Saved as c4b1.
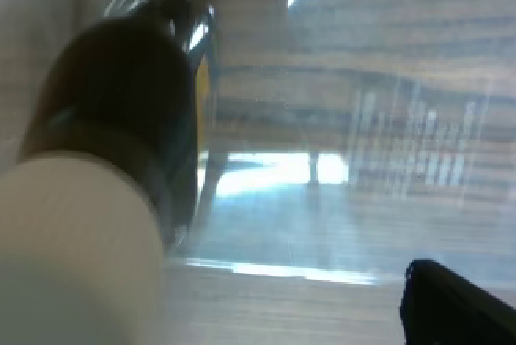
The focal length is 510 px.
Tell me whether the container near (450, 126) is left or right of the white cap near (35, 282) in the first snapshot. right
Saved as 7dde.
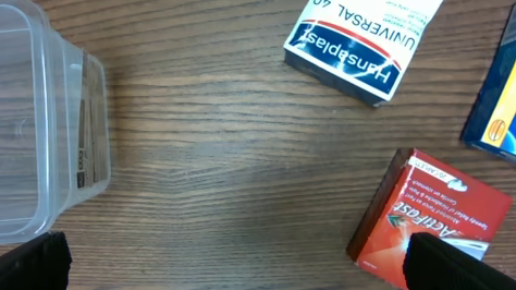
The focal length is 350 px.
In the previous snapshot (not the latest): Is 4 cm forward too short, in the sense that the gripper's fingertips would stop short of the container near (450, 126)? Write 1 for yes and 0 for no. 1
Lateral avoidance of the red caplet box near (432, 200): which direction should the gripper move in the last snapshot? left
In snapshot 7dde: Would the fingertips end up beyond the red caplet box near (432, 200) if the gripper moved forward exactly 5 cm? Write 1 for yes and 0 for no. 0
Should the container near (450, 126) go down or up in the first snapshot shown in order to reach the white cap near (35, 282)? down
